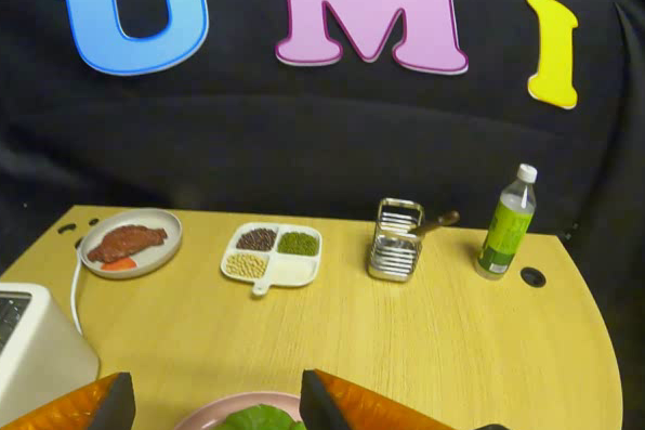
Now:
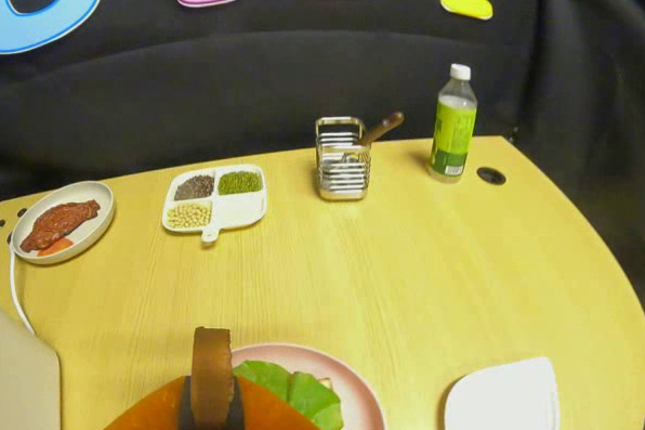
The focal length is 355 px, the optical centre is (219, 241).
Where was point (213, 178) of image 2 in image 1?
[276, 234]
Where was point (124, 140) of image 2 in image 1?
[204, 177]
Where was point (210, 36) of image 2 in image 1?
[300, 95]
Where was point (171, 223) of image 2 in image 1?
[228, 269]
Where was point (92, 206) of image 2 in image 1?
[160, 234]
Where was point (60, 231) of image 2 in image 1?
[126, 250]
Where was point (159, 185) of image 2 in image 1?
[225, 229]
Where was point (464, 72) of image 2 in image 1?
[531, 173]
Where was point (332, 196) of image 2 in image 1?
[379, 275]
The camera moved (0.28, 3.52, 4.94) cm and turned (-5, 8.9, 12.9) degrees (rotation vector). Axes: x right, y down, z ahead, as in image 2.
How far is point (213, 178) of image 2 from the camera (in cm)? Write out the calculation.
Same point in image 1: (276, 234)
Lens distortion: too large to triangulate
Depth ≈ 56.0 cm
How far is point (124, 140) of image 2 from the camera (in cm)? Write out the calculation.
Same point in image 1: (204, 177)
Lens distortion: too large to triangulate
Depth ≈ 65.0 cm
